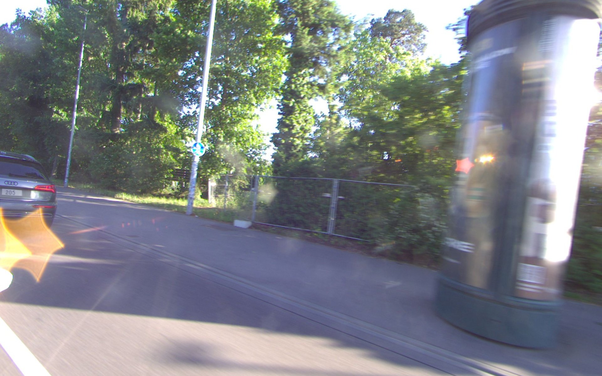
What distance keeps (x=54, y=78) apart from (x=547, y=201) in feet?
107

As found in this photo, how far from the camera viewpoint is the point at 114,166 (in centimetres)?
2054

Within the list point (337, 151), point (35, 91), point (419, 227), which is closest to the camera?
point (419, 227)

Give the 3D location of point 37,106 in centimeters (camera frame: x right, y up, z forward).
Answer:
(-2409, 786, 2812)

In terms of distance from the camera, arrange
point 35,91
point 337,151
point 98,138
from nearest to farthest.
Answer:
point 337,151, point 98,138, point 35,91

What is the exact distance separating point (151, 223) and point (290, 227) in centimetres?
481

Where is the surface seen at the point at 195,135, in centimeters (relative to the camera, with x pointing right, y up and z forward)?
(-698, 383, 2023)

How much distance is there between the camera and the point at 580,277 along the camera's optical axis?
6972 millimetres

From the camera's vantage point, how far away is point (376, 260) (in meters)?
8.62

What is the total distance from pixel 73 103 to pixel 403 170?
25.8m

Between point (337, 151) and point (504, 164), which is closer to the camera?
point (504, 164)

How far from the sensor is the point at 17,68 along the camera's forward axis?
80.5 ft

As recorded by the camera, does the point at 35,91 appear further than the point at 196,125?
Yes

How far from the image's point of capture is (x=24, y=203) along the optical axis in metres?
5.25

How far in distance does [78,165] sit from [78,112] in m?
5.39

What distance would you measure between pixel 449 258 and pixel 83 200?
56.2 feet

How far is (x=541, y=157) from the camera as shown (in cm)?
379

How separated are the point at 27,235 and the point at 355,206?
847 cm

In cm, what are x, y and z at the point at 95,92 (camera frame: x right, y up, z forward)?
(-1357, 657, 2032)

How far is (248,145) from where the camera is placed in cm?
1862

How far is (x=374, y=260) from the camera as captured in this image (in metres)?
8.63

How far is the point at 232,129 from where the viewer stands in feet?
64.0

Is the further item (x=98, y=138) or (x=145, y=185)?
(x=98, y=138)
